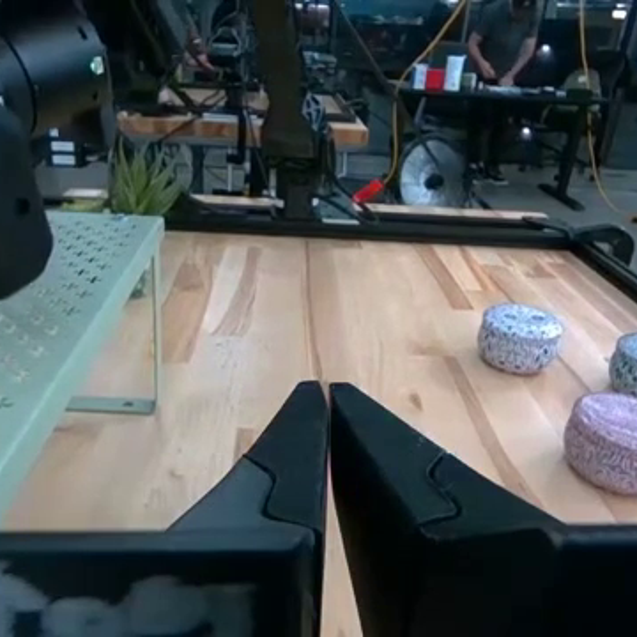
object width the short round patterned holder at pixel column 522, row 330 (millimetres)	60
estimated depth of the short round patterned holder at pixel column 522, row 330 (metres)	0.455
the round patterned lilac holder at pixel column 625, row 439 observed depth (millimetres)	332
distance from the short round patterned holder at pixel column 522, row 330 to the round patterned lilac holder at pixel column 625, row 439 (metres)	0.137
